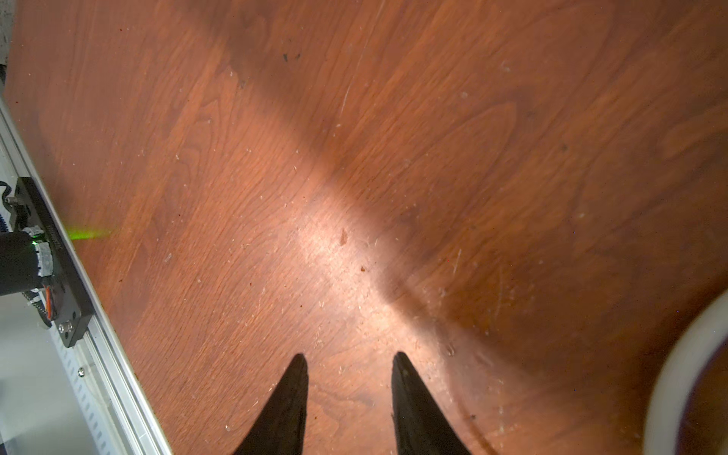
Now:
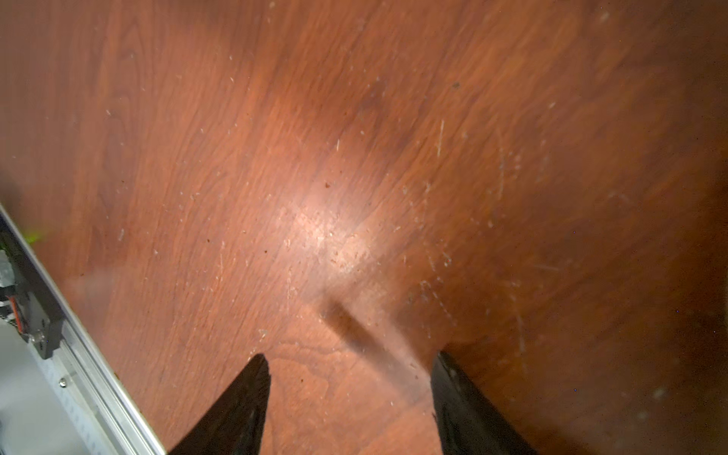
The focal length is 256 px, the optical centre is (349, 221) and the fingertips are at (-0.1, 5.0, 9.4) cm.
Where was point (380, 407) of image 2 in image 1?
[380, 453]
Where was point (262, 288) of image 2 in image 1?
[293, 334]
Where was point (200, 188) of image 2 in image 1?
[250, 240]
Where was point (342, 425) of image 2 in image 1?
out of view
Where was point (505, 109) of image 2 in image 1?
[507, 255]
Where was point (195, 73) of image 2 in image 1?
[264, 152]
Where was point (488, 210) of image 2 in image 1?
[486, 322]
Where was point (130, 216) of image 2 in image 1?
[180, 245]
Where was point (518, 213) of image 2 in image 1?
[508, 330]
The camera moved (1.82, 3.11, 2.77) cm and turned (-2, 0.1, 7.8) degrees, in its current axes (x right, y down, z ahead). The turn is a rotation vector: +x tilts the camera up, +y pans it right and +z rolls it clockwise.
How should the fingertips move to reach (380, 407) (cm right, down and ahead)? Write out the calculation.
Same point in image 1: (380, 453)
Lens distortion: small
Without the rotation = (380, 453) rotated by (2, -0.1, -7.8) degrees = (408, 431)
Disparity in x = 408 − 380 = 28 px
Pixels from centre = 408 − 349 = 59 px
Depth = (focal length × move right − pixels from centre × move ahead) ÷ disparity = (256 × 1.82 − 59 × 2.77) ÷ 28 = (465.92 − 163.43) ÷ 28 = 302.49 ÷ 28 = 10.8 cm
Right of the camera ≈ 1.3 cm
Down from the camera ≈ 7.4 cm
Offset = (right, down, depth) − fingertips = (1.3, 7.4, 10.8) − (-0.1, 5.0, 9.4) = (1.4, 2.4, 1.4) cm
Between the fingers? no
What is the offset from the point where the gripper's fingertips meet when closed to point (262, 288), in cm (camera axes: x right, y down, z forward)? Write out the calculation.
Same point in image 1: (293, 334)
Lens distortion: small
Without the rotation = (293, 334) rotated by (2, -0.1, -7.8) degrees = (308, 330)
Disparity in x = 308 − 262 = 46 px
Pixels from centre = 308 − 349 = -41 px
Depth = (focal length × move right − pixels from centre × move ahead) ÷ disparity = (256 × 1.82 − (-41) × 2.77) ÷ 46 = (465.92 − (-113.57)) ÷ 46 = 579.49 ÷ 46 = 12.6 cm
Right of the camera ≈ -4.2 cm
Down from the camera ≈ 3.1 cm
Offset = (right, down, depth) − fingertips = (-4.2, 3.1, 12.6) − (-0.1, 5.0, 9.4) = (-4.1, -1.9, 3.2) cm
Between the fingers? no
